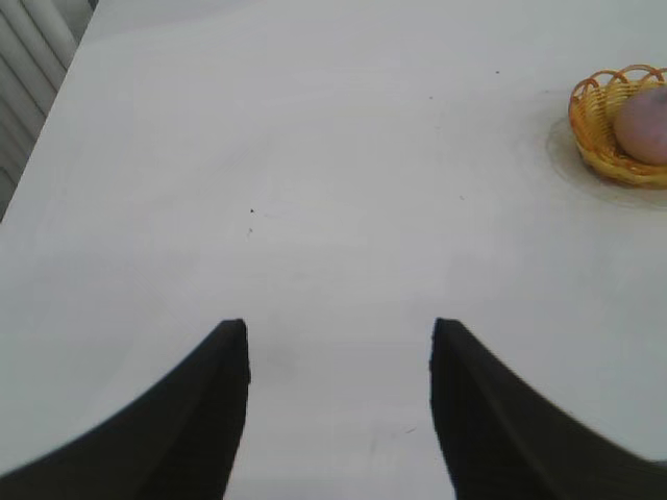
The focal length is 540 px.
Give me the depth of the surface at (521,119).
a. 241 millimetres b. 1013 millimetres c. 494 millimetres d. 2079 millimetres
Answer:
c. 494 millimetres
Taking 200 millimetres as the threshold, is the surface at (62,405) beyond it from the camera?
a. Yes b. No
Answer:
a. Yes
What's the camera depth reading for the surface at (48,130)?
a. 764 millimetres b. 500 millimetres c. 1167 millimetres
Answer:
b. 500 millimetres
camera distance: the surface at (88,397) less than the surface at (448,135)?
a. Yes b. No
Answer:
a. Yes
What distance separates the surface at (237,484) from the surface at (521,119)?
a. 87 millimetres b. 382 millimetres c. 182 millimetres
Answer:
b. 382 millimetres
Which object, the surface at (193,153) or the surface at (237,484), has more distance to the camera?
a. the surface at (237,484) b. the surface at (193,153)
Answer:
b. the surface at (193,153)
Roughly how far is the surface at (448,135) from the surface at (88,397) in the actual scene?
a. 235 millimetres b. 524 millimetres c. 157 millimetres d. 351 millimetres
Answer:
d. 351 millimetres
